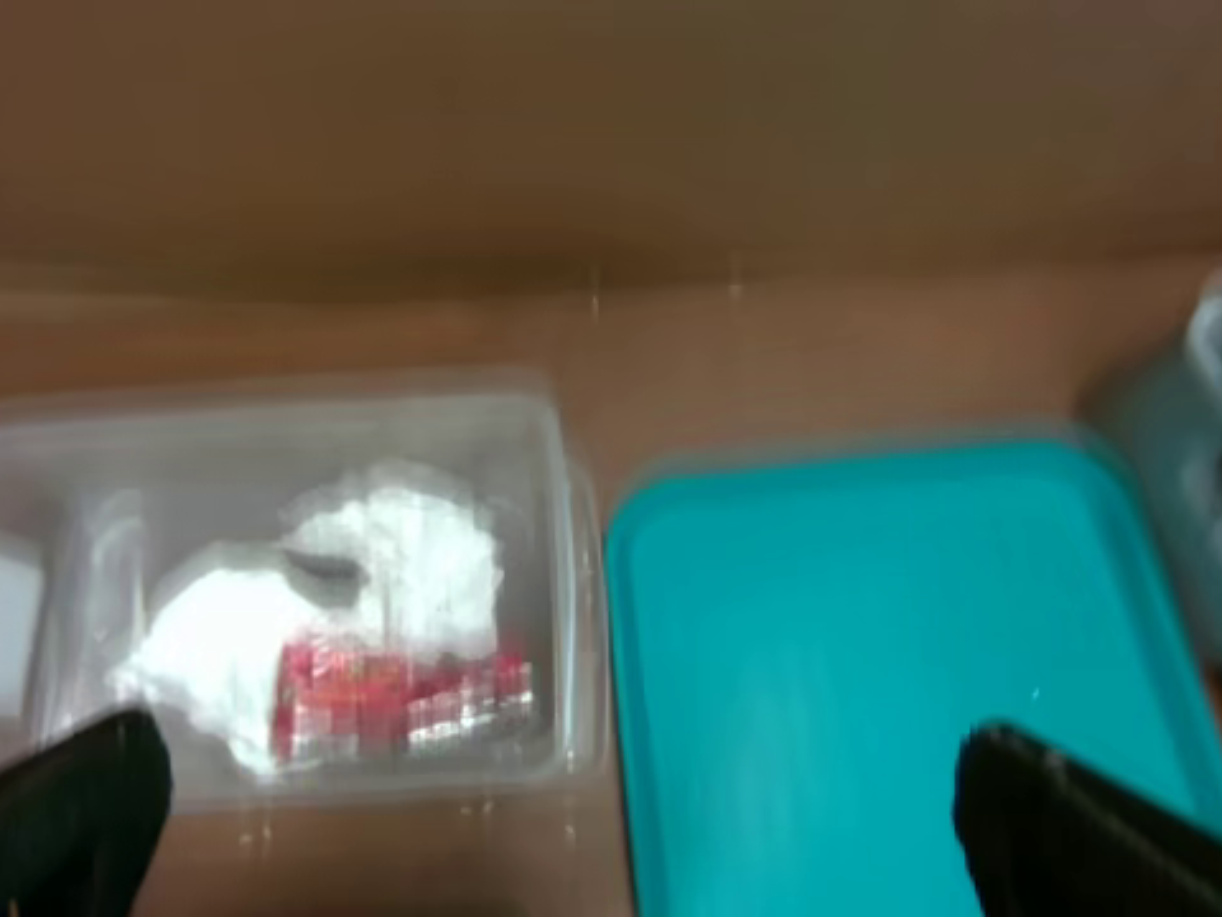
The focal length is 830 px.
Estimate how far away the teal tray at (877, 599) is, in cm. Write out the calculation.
True size ≈ 30.7 cm
Edges: (619, 717), (1186, 654)
Apparent size = √((1186 - 619)² + (717 - 654)²) = 570 px
Distance from the camera = focal length × true size / apparent size = 830 × 30.7 / 570 = 44.7 cm
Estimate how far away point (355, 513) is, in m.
0.492
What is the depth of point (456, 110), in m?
0.422
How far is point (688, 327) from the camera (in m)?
0.553
